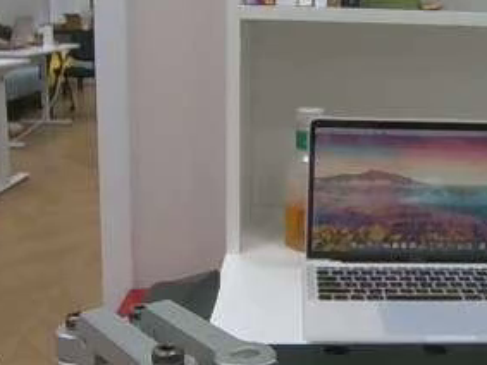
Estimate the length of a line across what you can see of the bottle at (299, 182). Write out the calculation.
Real size ≈ 20.5 cm
Edge pixels: (291, 248), (309, 108)
Size in pixels = √((309 − 291)² + (248 − 108)²) = 141 px
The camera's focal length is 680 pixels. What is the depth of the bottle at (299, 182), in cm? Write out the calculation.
Distance from the camera = focal length × real size ÷ size in pixels = 680 × 20.5 ÷ 141 = 98.9 cm
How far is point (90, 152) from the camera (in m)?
4.726
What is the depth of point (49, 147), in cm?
490.2
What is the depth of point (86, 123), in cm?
561.7
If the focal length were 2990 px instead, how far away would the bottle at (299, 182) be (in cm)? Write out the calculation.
Distance from the camera = focal length × real size ÷ size in pixels = 2990 × 20.5 ÷ 141 = 434.7 cm
